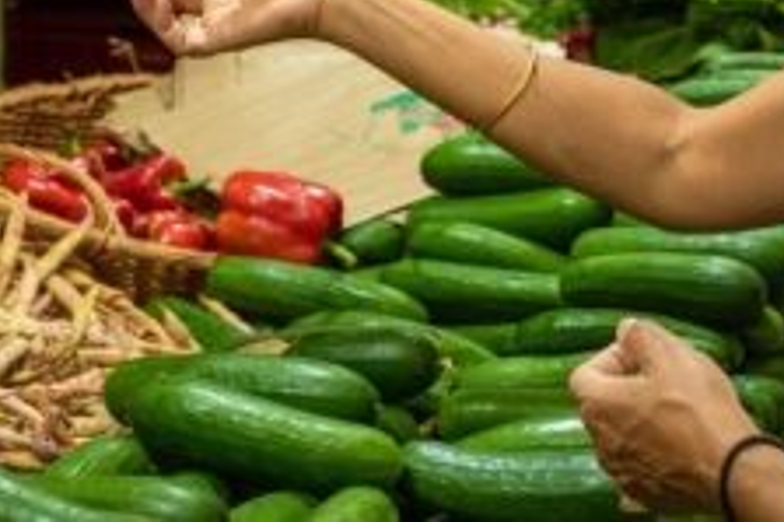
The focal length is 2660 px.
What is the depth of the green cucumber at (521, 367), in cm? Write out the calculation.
Endpoints: (451, 376), (577, 366)
True size: about 15.9 cm
Size in the image = sqrt((577 - 451)^2 + (376 - 366)^2) = 126 px
Depth = focal length * true size / size in the image = 2660 * 15.9 / 126 = 335.7 cm
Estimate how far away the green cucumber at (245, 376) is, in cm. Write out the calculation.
Endpoints: (104, 390), (379, 392)
True size: about 31.7 cm
Size in the image = sqrt((379 - 104)^2 + (392 - 390)^2) = 275 px
Depth = focal length * true size / size in the image = 2660 * 31.7 / 275 = 306.6 cm
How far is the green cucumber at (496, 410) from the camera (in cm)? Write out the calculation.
Endpoints: (435, 422), (568, 392)
True size: about 16.3 cm
Size in the image = sqrt((568 - 435)^2 + (422 - 392)^2) = 136 px
Depth = focal length * true size / size in the image = 2660 * 16.3 / 136 = 318.8 cm
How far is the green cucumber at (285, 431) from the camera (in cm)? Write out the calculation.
Endpoints: (132, 404), (400, 479)
True size: about 30.5 cm
Size in the image = sqrt((400 - 132)^2 + (479 - 404)^2) = 278 px
Depth = focal length * true size / size in the image = 2660 * 30.5 / 278 = 291.8 cm
